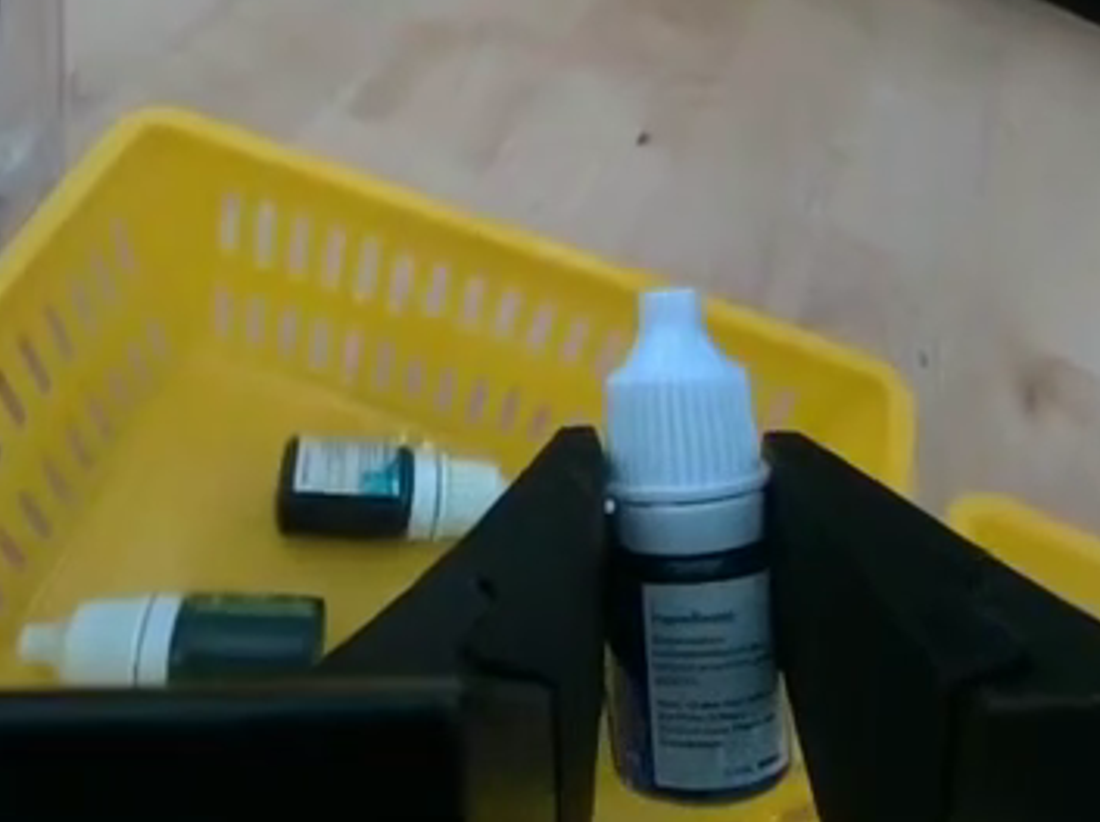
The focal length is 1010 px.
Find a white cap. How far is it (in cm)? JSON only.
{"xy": [683, 440], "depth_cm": 9.3}
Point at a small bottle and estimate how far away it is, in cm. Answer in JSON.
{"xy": [366, 487], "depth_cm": 19.0}
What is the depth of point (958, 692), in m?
0.059
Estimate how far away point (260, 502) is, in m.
0.200
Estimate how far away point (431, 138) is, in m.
0.281
